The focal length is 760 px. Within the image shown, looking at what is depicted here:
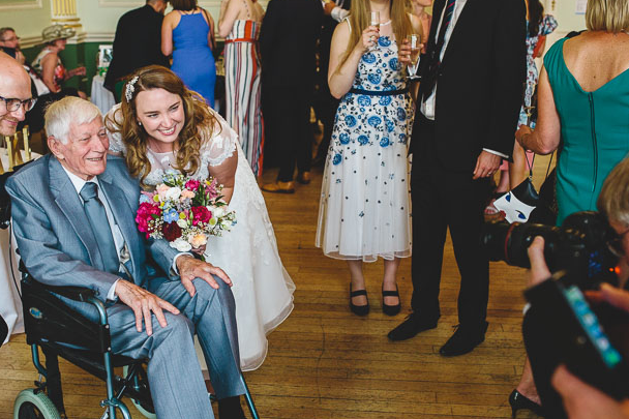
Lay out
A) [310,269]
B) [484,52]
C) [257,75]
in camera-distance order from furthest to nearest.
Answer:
[257,75]
[310,269]
[484,52]

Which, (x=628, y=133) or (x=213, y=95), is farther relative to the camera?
(x=213, y=95)

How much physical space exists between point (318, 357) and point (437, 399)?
612mm

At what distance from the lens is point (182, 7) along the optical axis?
619 cm

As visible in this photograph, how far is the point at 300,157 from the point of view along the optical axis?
6.63 metres

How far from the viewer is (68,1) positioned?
8.05m

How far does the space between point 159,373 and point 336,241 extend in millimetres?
1726

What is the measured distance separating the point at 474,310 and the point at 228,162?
132cm

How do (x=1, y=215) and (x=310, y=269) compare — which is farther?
(x=310, y=269)

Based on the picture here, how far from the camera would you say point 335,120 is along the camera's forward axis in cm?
377

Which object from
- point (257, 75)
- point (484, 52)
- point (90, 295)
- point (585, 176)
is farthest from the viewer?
point (257, 75)

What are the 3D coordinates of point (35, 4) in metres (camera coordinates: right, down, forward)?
(-2.80, -2.06, 7.46)

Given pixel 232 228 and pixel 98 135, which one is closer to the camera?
pixel 98 135

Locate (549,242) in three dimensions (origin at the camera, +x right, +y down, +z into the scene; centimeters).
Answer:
(52, 7, 172)

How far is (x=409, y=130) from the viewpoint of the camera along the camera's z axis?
3.82 meters

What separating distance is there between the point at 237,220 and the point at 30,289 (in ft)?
3.04

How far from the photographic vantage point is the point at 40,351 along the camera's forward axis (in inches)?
135

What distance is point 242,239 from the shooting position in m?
3.03

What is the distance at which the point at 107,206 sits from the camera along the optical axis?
2.56 metres

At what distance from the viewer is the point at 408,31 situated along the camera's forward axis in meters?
3.59

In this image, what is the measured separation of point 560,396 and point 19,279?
9.50ft

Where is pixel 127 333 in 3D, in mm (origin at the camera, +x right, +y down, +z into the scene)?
(-580, 386, 2318)

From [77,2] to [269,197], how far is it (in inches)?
152
